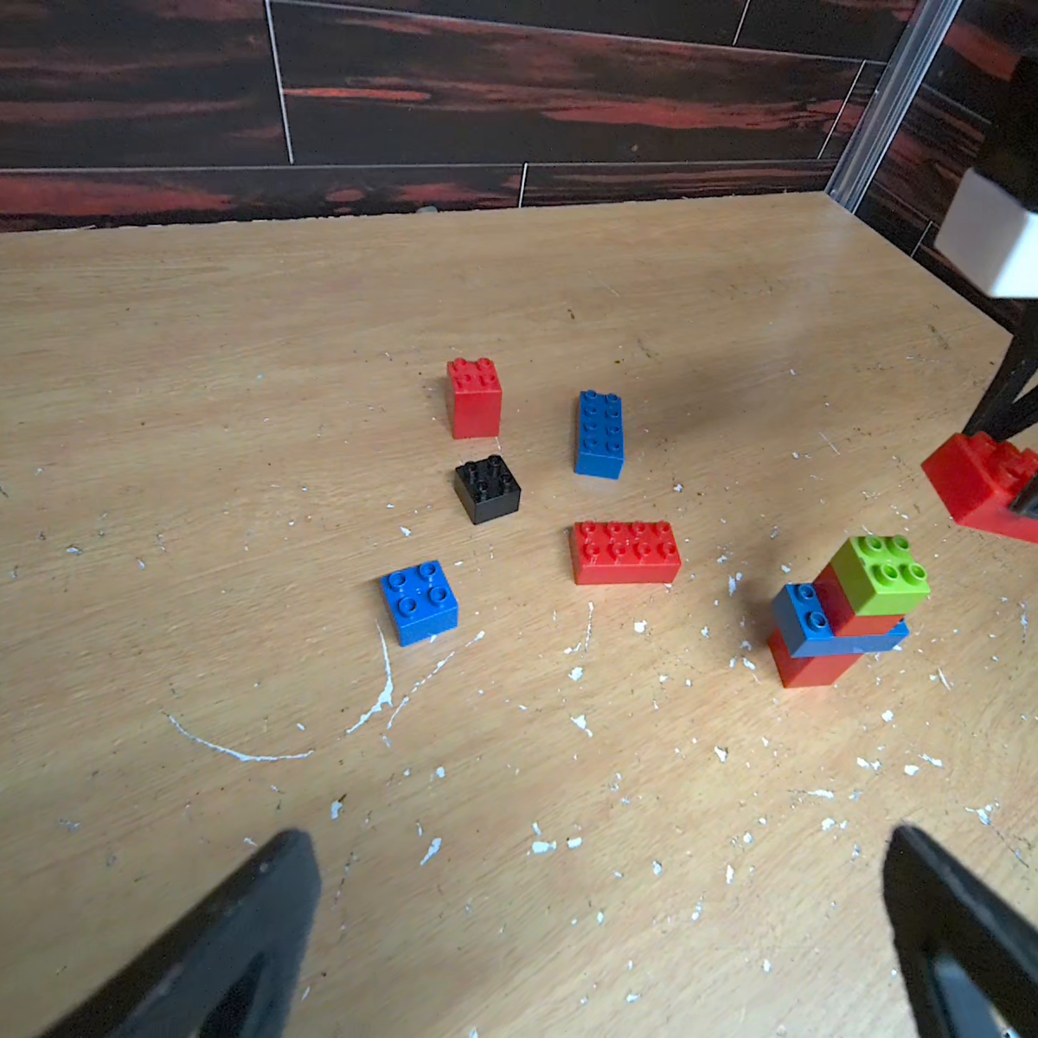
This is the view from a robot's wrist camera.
width across the blue square at (419, 596) - 1.3 in
the lime green brick measured width - 1.4 in
deeper of the blue square at (419, 596) and the black square at (489, 491) - the black square
